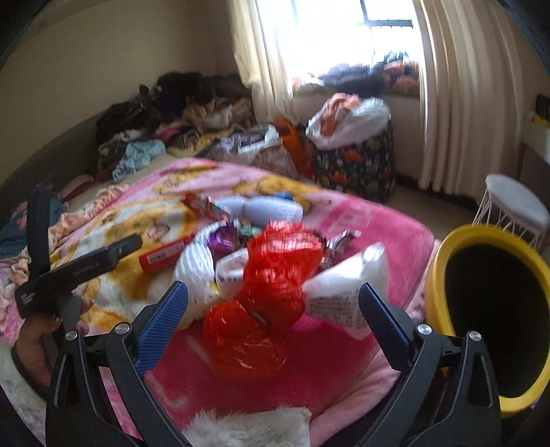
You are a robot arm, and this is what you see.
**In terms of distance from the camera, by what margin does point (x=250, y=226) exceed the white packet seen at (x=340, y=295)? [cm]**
11.3 cm

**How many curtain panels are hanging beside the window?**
Two curtain panels

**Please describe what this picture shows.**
The picture shows a cluttered bedroom in which a black gripper is positioned in front of a bed with a colorful cover, on which red, white and other items are scattered, with a round yellow container to the right and piles of fabric in the background.

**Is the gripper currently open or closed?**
The gripper is open.

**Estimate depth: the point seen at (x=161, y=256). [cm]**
25.2 cm

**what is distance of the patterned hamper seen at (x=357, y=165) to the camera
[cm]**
101.8 cm

